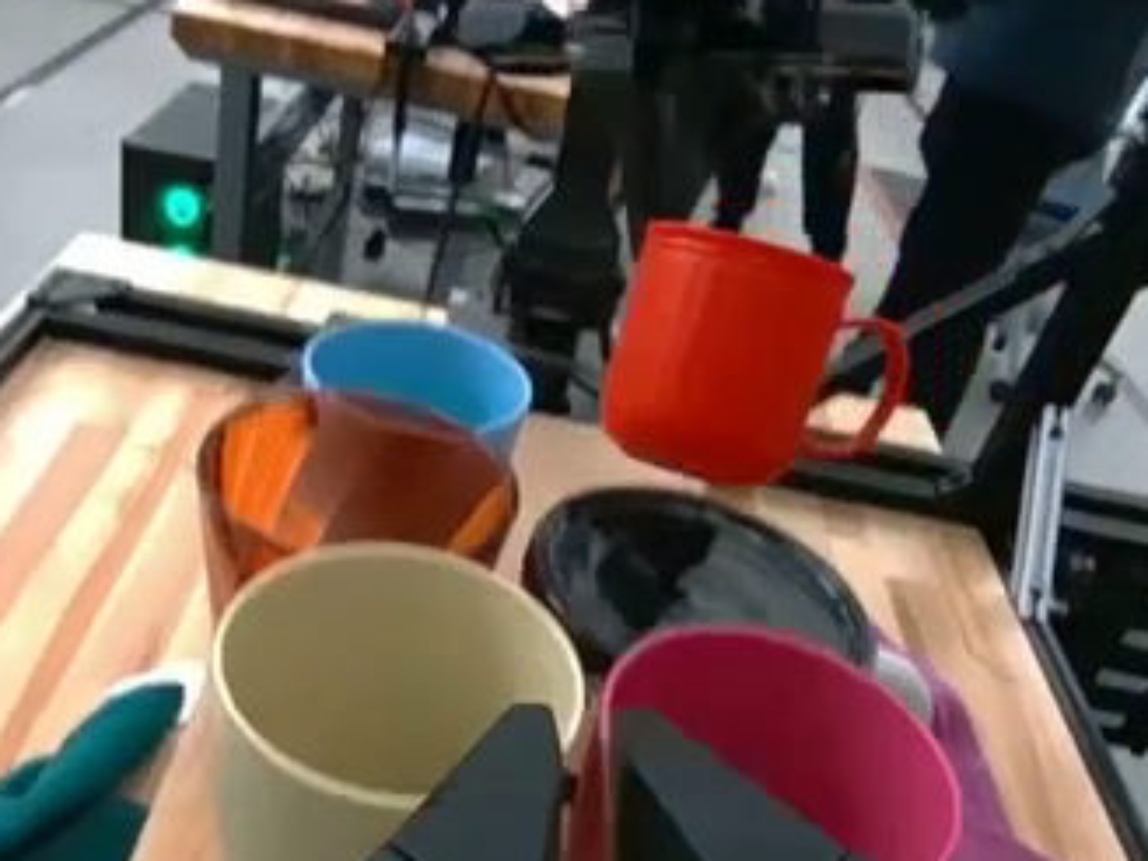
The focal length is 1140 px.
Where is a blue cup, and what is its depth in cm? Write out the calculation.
Pixel: (442, 369)
Opposite edges: (321, 336), (526, 408)
Size in the image = √((526 - 321)² + (408 - 336)²) = 217 px
True size ≈ 7.5 cm
Distance = focal length × true size / size in the image = 1140 × 7.5 / 217 = 39.4 cm
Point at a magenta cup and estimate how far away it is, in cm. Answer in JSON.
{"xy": [754, 691], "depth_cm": 26.1}
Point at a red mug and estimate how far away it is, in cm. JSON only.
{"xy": [733, 327], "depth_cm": 40.8}
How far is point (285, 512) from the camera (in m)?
0.346
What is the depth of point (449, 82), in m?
1.668
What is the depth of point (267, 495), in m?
0.337
